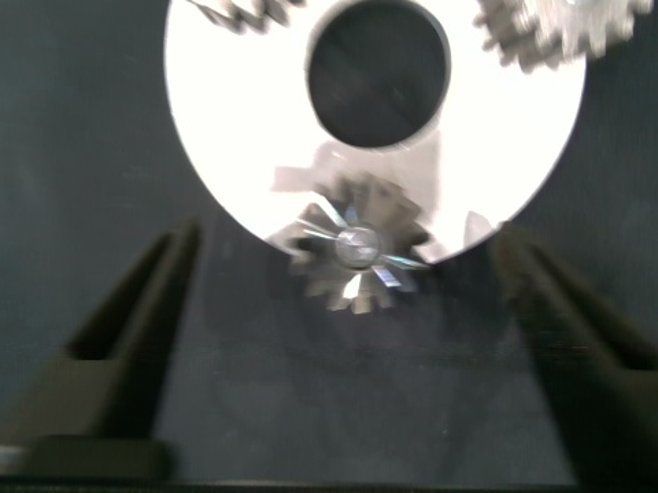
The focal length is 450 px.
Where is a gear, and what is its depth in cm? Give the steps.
Position in the image: (359, 228)
Edge pixels: (294, 241), (411, 246)
Size in the image = sqrt((411 - 294)^2 + (246 - 241)^2) = 117 px
True size ≈ 3.6 cm
Depth = focal length * true size / size in the image = 450 * 3.6 / 117 = 13.8 cm
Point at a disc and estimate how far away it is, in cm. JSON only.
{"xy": [469, 166], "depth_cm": 15.6}
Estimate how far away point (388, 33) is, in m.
0.153
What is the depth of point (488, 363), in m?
0.181
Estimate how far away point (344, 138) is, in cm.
16.1
